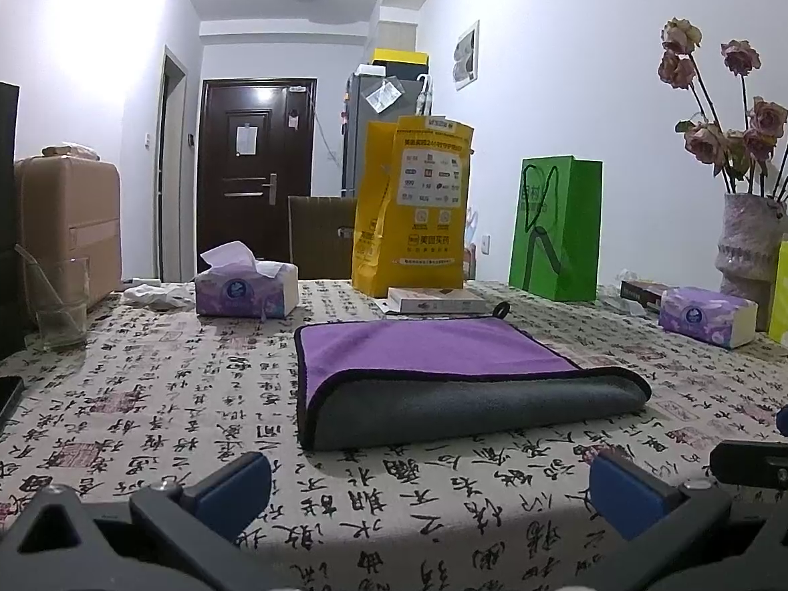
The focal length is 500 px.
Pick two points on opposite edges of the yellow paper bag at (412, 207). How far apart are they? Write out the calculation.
Real span ≈ 18.8 cm
Edges: (357, 204), (465, 211)
Span in the image = √((465 − 357)² + (211 − 204)²) = 108 px
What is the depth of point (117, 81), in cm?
222.4
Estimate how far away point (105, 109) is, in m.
2.246
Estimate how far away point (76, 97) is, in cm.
216.6
